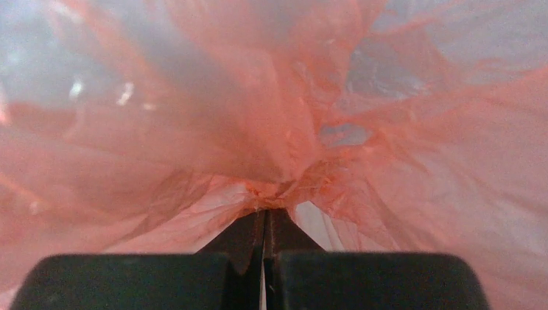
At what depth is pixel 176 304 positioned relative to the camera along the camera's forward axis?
0.03 meters

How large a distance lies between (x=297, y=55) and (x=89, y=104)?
0.361ft

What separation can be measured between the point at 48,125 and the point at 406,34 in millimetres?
188

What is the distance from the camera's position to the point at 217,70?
0.511ft

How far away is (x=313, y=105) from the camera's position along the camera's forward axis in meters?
0.17

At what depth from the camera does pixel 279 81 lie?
0.16 m

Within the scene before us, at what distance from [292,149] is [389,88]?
0.06 metres

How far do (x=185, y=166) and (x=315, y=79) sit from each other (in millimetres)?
85

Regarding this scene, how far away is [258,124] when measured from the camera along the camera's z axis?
0.541 ft

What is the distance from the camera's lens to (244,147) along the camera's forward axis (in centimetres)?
16.9

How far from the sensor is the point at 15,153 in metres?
0.17

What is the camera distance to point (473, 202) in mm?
199

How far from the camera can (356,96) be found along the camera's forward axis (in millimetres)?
163

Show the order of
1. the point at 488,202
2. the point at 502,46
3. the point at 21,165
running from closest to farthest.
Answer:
the point at 502,46
the point at 21,165
the point at 488,202

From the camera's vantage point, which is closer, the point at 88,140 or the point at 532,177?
the point at 88,140

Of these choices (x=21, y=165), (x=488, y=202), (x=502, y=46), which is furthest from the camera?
(x=488, y=202)

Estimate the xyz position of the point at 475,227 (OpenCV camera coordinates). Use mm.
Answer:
(128, 47, 202)

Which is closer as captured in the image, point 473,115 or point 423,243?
point 473,115

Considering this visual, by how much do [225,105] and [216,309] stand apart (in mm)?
136

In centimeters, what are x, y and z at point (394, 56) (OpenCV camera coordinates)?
(5.9, -4.8, 15.7)

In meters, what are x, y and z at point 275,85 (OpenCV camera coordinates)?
(0.001, -0.035, 0.162)

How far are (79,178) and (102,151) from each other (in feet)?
0.08

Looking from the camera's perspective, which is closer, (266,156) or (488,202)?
(266,156)
